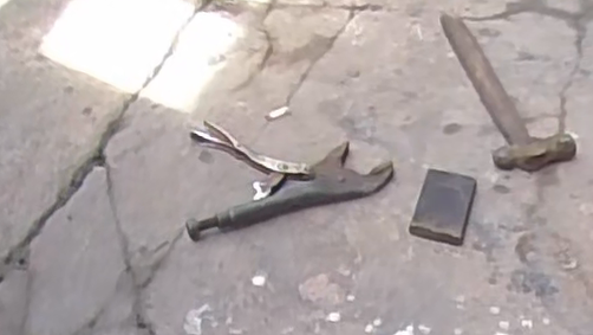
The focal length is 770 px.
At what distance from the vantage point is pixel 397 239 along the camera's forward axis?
0.752 m

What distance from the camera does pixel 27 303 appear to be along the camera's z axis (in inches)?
26.91

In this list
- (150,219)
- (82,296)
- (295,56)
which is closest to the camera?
(82,296)

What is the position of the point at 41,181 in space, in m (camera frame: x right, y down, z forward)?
(-0.267, 0.015, 0.795)

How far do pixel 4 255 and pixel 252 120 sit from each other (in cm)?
30.2

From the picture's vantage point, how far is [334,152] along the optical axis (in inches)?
32.56

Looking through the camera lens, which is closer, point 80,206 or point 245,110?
point 80,206

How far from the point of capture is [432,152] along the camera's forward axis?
83.9cm

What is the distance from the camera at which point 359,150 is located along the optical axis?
0.842 metres

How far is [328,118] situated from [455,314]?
0.287 metres

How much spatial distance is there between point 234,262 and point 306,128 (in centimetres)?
20.6

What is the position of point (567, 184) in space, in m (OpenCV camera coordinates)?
(0.283, 0.017, 0.809)

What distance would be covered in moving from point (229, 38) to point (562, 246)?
1.561 ft

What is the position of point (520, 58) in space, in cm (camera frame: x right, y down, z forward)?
(27.3, -13.2, 94.4)

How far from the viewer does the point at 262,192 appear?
0.775 metres

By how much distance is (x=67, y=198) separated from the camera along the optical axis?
779mm

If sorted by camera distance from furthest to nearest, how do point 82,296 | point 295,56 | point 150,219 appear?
point 295,56, point 150,219, point 82,296

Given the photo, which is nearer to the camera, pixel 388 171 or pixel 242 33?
pixel 388 171

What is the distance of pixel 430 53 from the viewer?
37.88 inches

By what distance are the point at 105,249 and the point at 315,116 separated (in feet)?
0.955

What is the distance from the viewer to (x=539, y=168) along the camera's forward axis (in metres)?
0.814

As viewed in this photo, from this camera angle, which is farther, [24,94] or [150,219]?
[24,94]

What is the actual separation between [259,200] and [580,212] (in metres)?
0.325
